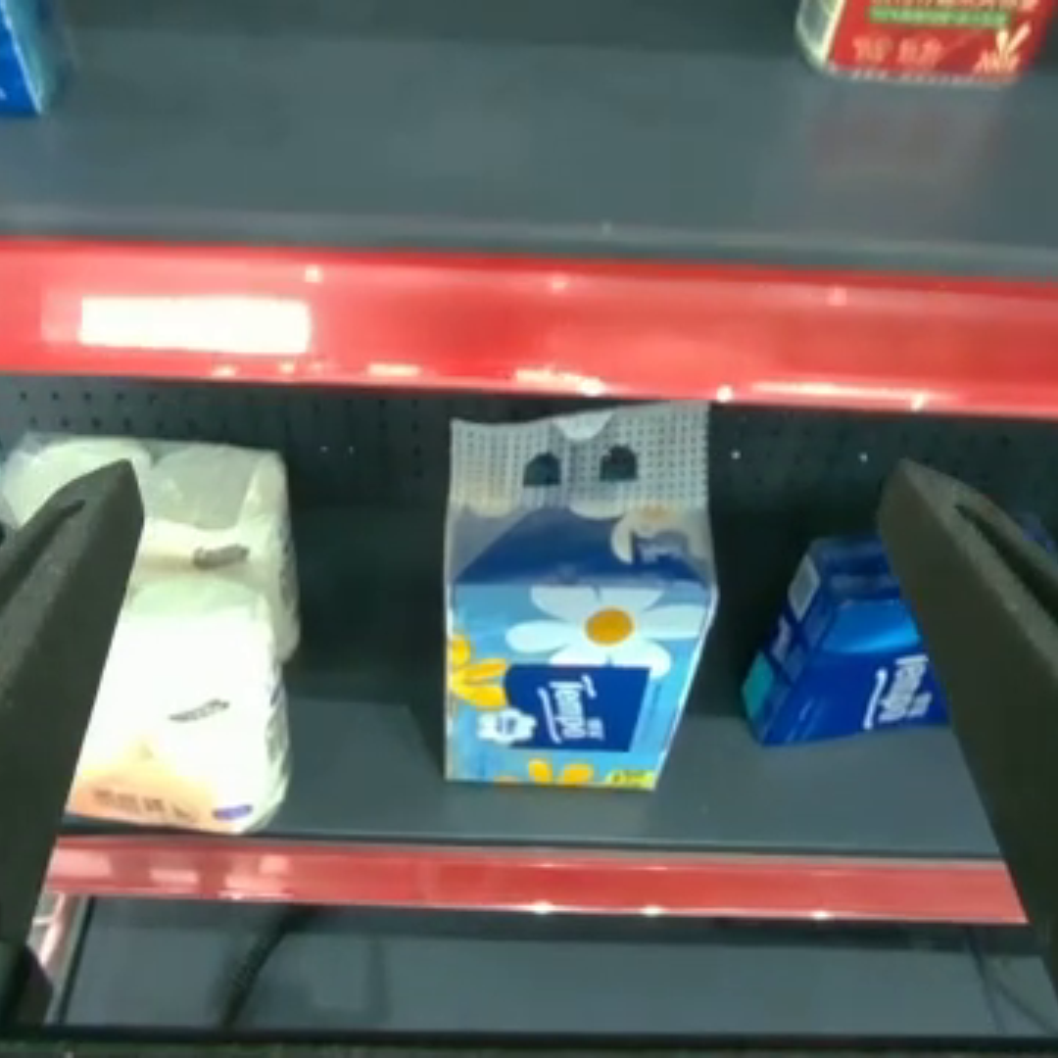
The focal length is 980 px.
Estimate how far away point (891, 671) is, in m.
0.592
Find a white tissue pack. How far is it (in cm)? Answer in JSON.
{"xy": [183, 765], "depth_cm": 54.9}
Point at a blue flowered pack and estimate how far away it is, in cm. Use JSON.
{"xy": [583, 556], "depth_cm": 48.5}
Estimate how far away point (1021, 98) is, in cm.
35.6
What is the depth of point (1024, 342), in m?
0.286
